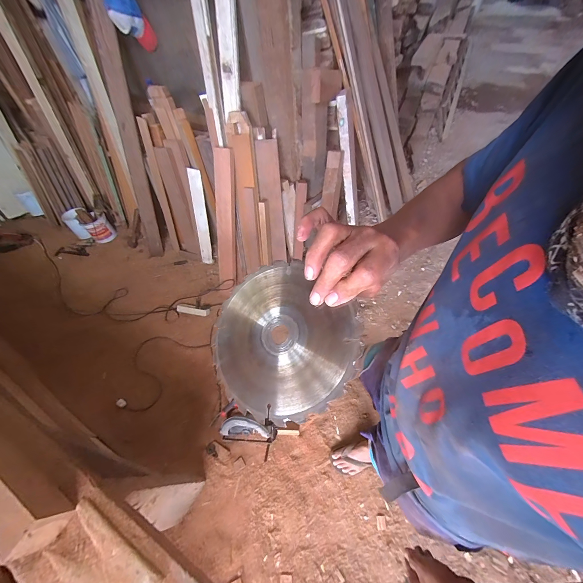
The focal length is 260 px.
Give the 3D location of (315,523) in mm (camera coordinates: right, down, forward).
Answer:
(97, 936, 1031)

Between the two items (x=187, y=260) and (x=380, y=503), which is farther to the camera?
(x=187, y=260)

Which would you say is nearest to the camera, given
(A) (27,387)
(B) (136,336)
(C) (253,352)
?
(C) (253,352)

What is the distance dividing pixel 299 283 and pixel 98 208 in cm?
247.0

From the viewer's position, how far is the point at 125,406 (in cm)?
132.8

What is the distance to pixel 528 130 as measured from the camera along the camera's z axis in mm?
252

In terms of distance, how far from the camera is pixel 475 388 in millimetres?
228

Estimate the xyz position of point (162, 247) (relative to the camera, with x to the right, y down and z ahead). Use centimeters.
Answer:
(-100.7, -34.6, 199.9)

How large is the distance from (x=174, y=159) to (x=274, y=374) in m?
1.661

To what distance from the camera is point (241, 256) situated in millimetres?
1615

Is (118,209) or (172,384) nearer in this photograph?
(172,384)

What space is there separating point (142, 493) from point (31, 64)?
239.9cm

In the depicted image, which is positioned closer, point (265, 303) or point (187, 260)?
point (265, 303)

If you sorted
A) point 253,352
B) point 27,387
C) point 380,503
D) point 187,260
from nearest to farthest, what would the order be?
point 253,352 → point 380,503 → point 27,387 → point 187,260

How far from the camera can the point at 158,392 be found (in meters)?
1.391

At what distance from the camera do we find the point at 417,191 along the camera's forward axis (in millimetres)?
2109

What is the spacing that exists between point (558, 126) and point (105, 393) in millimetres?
1780

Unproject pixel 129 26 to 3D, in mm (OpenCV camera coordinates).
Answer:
(-801, -1311, 1267)

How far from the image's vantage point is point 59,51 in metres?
1.585

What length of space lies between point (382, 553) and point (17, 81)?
11.004 ft

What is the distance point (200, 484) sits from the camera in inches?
41.84

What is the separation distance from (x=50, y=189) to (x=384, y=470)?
2.790 m

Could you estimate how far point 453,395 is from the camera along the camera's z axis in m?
0.262
